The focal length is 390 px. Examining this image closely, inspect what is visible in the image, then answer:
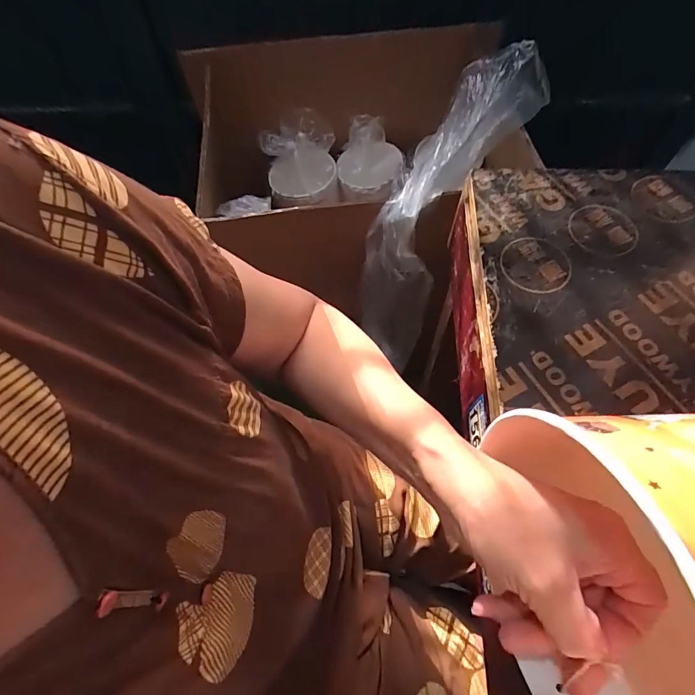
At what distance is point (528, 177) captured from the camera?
1.336ft

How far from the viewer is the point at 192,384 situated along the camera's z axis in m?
0.222

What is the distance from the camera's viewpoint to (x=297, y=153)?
81.9 cm

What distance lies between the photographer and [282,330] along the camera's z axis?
31.1 centimetres

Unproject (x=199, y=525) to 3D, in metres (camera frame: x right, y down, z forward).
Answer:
(-0.087, 0.106, 0.227)

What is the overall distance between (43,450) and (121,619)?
3.83 inches

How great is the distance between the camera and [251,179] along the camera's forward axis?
3.163ft

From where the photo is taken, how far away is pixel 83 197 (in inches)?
7.14

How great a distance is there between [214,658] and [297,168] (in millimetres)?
852

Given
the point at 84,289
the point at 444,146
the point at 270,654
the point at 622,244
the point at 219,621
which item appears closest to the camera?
the point at 84,289

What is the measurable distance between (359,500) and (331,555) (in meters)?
0.093

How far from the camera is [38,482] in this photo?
160 millimetres

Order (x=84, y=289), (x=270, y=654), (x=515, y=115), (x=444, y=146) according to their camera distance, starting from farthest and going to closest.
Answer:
(x=515, y=115)
(x=444, y=146)
(x=270, y=654)
(x=84, y=289)

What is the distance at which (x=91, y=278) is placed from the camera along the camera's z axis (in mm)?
180

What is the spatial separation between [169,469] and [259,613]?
0.143 m

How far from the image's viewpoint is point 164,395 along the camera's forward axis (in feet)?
0.674

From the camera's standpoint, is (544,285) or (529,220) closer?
(544,285)

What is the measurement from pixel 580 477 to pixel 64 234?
0.954ft

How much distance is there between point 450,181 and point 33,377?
1.958 ft

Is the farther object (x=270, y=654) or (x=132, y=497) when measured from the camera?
(x=270, y=654)

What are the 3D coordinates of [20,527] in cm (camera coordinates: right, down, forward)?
(-13.1, 7.2, 15.5)

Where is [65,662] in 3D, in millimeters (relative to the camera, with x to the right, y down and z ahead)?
(-125, 140, 171)
